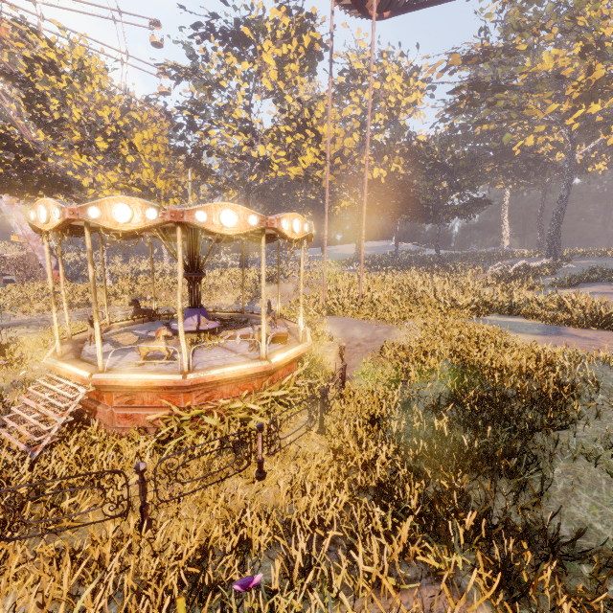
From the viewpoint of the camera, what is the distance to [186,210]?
244 inches

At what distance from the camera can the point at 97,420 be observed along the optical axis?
7531 mm

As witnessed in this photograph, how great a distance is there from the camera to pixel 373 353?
1118cm

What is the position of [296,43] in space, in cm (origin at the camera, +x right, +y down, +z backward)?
(-111, -2892, -3372)

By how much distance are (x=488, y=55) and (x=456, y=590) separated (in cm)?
4130

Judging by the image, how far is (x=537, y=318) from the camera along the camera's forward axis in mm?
13867

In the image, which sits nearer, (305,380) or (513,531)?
(513,531)

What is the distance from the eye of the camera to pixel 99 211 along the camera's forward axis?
6066 millimetres

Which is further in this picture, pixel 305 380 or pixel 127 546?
pixel 305 380

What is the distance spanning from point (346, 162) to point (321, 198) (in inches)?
326

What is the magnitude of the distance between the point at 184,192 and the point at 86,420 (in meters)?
61.5

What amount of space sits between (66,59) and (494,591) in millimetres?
33230

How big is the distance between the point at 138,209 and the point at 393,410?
24.3 ft

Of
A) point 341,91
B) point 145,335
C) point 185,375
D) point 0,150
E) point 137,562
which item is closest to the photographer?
point 137,562

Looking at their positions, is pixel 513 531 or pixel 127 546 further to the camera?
pixel 127 546

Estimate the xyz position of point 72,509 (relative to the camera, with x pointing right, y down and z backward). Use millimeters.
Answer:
(-4152, 3591, -5434)

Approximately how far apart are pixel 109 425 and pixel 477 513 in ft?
25.5

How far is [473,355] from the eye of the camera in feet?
29.7

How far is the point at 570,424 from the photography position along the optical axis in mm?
5945

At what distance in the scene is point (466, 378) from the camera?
7859 mm

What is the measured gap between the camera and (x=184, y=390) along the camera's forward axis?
23.1ft

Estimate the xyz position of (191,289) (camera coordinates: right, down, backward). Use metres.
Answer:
(-3.91, -0.57, -10.38)

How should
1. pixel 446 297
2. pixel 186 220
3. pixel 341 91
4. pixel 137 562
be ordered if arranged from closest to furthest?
1. pixel 137 562
2. pixel 186 220
3. pixel 446 297
4. pixel 341 91
